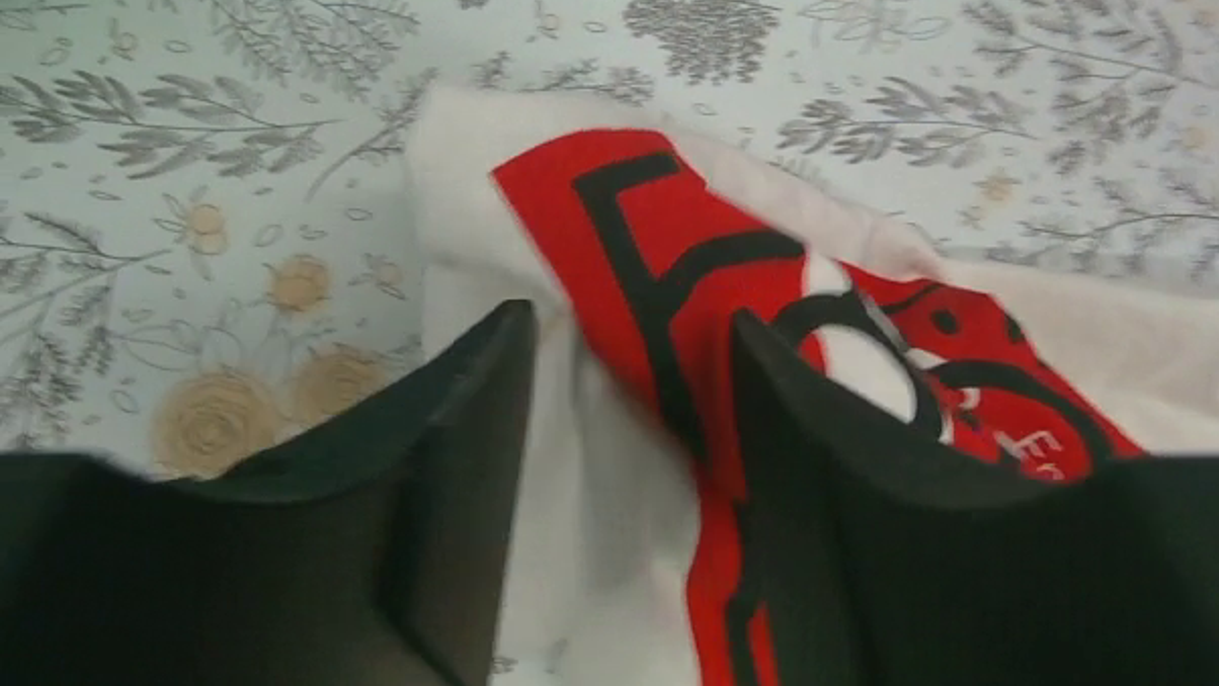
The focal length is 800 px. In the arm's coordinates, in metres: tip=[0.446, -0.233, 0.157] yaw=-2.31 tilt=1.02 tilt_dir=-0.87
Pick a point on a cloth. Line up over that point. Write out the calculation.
Cloth: at (1177, 383)
Where the gripper would land: (552, 326)
Gap right in the image ≈ 0.246 m
Gap up in the image ≈ -0.023 m
Image right, in the arm's axes = (cos(yaw), sin(yaw)) = (cos(-2.31), sin(-2.31)) = (-0.674, -0.739)
Image up, in the arm's axes = (-sin(yaw), cos(yaw)) = (0.739, -0.674)
Move = gap right · image right + gap up · image up = 0.246 · (-0.674, -0.739) + (-0.023) · (0.739, -0.674) = (-0.183, -0.166) m
Goal = tip + move = (0.446, -0.233) + (-0.183, -0.166) = (0.263, -0.399) m
Distance to move = √((-0.183)² + (-0.166)²) = 0.247 m
Lined up to begin with (within 0.02 m)? 0.247 ≥ 0.02, so no
